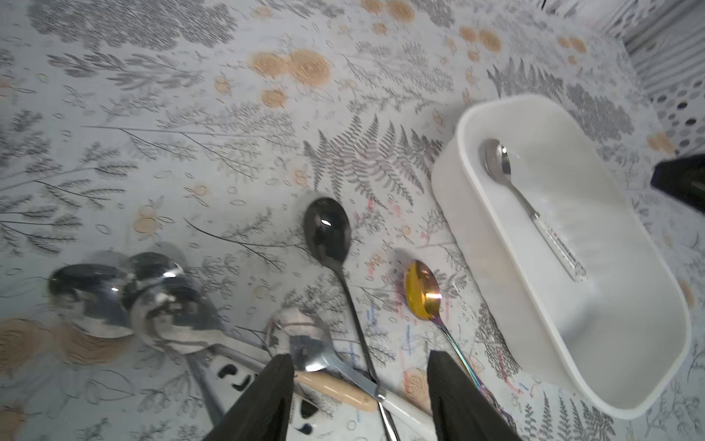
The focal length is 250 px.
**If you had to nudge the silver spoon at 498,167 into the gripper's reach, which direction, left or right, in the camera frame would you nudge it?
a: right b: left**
b

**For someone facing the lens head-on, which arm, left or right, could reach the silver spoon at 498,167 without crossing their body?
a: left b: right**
a

